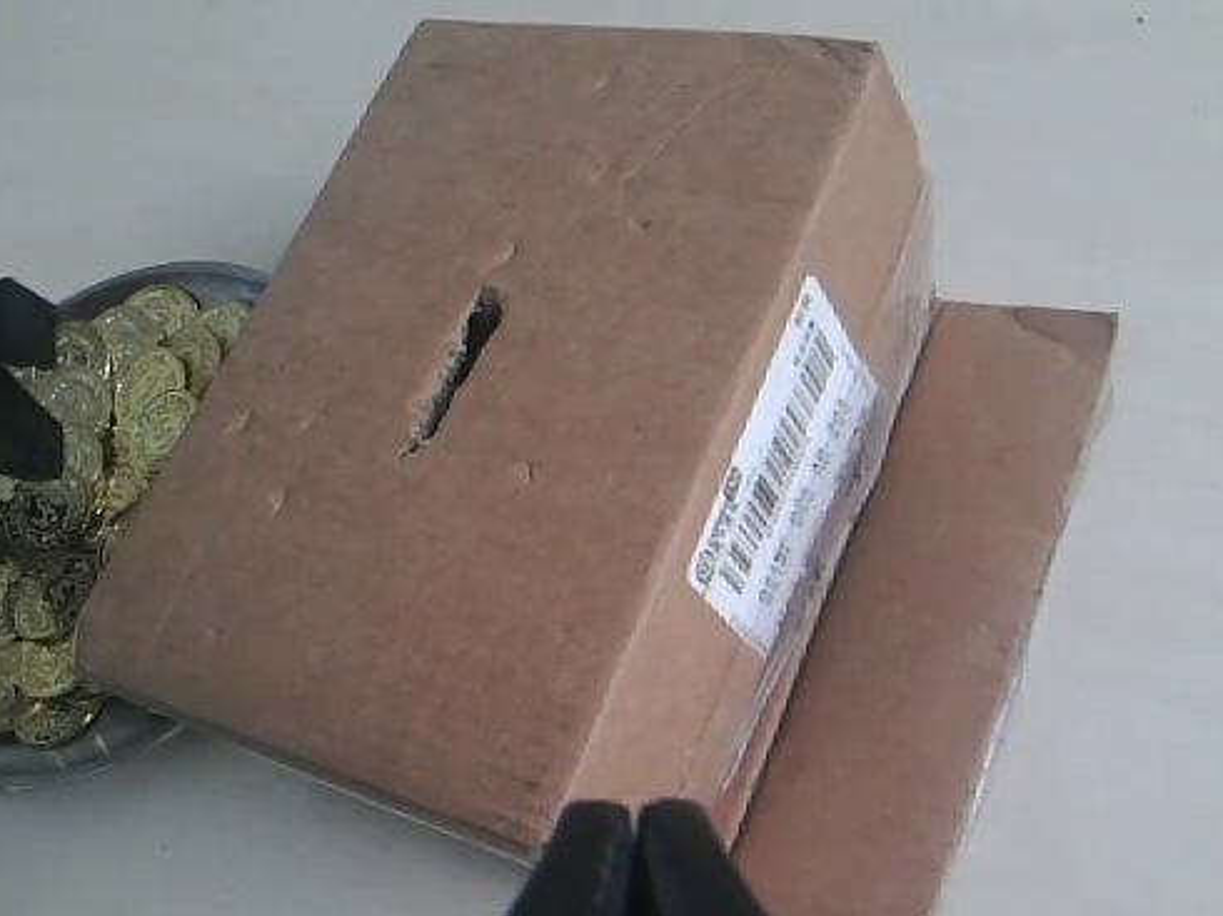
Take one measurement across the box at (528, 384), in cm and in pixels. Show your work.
Physical size ~ 15.7 cm
Endpoints: (271, 284), (855, 512)
Size in the image = sqrt((855 - 271)**2 + (512 - 284)**2) = 627 px
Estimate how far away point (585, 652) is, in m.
0.238
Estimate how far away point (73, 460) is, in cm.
45.1
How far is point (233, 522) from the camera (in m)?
0.281
